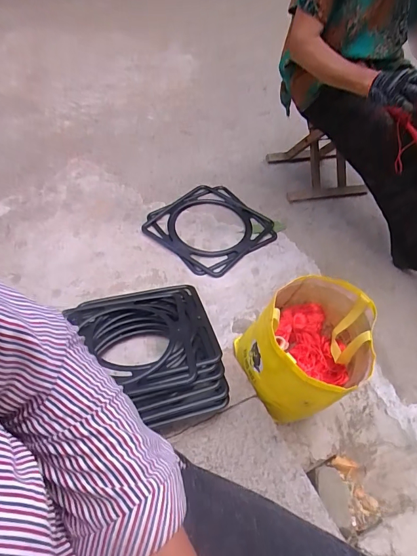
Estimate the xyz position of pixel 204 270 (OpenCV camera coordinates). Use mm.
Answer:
(-11, -22, 1113)

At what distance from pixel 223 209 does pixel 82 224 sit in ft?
1.552

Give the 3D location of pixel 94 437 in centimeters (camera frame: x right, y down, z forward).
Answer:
(-8.1, 11.4, 26.7)

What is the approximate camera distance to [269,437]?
746 mm

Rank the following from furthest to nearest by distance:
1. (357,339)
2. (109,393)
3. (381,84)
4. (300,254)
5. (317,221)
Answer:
(317,221), (300,254), (381,84), (357,339), (109,393)

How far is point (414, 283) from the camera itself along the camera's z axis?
1.102 meters

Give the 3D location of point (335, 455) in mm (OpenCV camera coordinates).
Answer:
(291, 407, 860)

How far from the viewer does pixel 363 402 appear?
3.074ft

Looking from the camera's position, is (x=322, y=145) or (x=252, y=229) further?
(x=322, y=145)

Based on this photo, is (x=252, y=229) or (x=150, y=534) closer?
(x=150, y=534)

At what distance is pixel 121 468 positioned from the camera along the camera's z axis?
0.262 metres

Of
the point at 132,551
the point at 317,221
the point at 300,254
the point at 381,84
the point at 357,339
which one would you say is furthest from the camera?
the point at 317,221

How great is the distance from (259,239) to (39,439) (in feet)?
3.269

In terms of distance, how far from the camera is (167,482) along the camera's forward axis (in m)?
0.274

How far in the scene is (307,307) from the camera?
848 mm

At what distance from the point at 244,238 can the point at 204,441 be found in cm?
65.7

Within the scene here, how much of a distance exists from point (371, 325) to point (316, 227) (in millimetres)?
547

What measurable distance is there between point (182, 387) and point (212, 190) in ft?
2.638

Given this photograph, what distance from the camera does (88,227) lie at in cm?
122.5

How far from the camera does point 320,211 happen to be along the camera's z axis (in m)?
1.295

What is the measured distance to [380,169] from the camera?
1.061 meters

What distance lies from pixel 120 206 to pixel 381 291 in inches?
35.37

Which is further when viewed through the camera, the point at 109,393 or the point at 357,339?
the point at 357,339
